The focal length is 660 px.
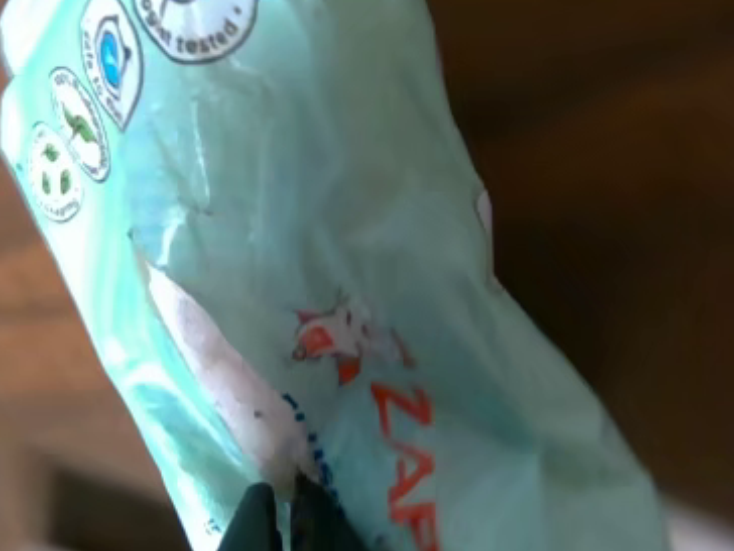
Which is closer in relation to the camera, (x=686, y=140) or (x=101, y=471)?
(x=686, y=140)

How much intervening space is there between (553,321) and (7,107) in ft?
0.29

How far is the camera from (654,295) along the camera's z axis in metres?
0.09

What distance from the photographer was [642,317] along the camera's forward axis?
0.299 feet

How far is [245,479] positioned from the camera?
8.7cm

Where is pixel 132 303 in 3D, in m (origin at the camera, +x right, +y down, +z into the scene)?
(-0.033, 0.004, 0.087)

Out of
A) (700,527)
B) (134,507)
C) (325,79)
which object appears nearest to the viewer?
(325,79)

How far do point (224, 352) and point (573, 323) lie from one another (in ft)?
0.16

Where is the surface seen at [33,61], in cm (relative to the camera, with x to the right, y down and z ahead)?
(-4.8, -3.1, 8.9)

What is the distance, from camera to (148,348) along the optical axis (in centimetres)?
8.8

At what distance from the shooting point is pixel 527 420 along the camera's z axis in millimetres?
75

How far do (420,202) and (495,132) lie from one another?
24mm

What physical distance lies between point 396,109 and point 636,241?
3.8cm

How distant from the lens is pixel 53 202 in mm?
91

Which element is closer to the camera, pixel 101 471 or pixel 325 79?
pixel 325 79

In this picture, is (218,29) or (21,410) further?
(21,410)

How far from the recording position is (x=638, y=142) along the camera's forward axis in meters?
0.09

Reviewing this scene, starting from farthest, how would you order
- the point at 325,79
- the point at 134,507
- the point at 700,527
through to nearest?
the point at 134,507, the point at 700,527, the point at 325,79

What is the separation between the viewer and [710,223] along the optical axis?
0.09 metres

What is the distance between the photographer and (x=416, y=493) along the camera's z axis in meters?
0.07

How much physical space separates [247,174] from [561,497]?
0.164 feet

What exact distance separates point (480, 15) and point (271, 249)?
0.04 metres

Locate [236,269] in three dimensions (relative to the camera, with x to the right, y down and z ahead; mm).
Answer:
(-15, -1, 76)
